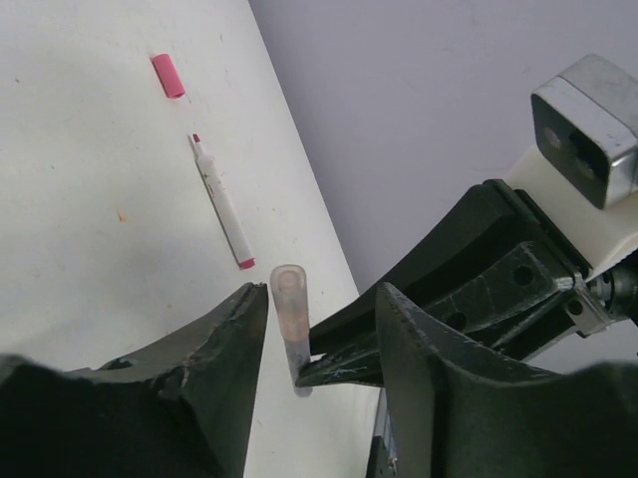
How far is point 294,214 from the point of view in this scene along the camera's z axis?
0.468 meters

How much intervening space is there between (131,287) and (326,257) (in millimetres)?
345

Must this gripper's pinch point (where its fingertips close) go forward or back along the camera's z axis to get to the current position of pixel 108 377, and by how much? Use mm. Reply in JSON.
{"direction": "back", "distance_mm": 89}

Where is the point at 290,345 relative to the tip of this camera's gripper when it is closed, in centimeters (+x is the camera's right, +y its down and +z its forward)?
(-1.2, 2.5, 1.6)

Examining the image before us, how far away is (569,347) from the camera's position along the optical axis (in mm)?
598

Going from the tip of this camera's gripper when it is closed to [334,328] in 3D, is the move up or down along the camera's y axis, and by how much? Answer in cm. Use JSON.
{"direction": "down", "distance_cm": 2.3}

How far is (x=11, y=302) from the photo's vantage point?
14.7cm

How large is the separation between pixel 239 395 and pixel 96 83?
0.696 ft

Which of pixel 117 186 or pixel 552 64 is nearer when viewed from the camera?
pixel 117 186

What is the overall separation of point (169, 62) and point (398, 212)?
41.9cm

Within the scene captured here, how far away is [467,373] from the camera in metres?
0.063

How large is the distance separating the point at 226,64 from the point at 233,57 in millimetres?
32

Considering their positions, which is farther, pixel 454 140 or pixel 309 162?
pixel 309 162

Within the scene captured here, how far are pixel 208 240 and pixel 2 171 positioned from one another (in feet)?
0.453

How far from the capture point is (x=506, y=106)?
55.8cm

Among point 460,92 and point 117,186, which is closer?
point 117,186

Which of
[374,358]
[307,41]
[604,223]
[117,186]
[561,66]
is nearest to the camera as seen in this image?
[604,223]

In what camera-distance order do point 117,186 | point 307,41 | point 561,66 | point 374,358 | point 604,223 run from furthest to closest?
1. point 307,41
2. point 561,66
3. point 117,186
4. point 374,358
5. point 604,223

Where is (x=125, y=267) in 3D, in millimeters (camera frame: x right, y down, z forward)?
(-102, 13, 204)

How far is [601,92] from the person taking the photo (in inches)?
5.05

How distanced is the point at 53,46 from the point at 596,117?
25.3 centimetres

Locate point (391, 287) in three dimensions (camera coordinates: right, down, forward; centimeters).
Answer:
(2.5, 1.5, 13.4)

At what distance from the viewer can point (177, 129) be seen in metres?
0.291

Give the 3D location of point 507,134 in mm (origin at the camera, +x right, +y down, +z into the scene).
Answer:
(275, -158, 566)

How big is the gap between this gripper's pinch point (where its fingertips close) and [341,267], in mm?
429

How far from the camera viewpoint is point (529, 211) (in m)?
0.168

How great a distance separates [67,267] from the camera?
0.568ft
